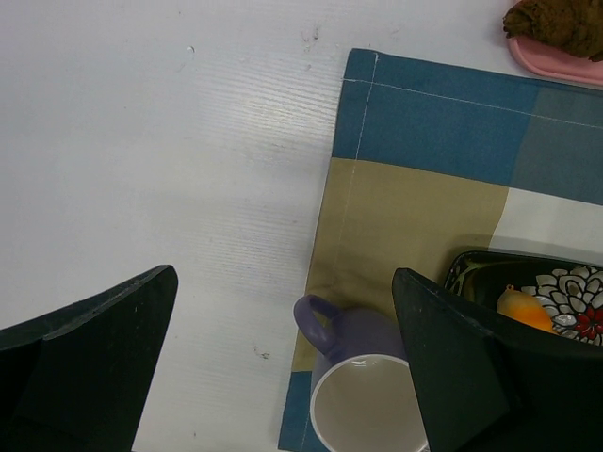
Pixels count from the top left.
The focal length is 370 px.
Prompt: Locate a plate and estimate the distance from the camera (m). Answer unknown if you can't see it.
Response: (563, 299), 0.301 m

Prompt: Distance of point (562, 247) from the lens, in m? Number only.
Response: 0.299

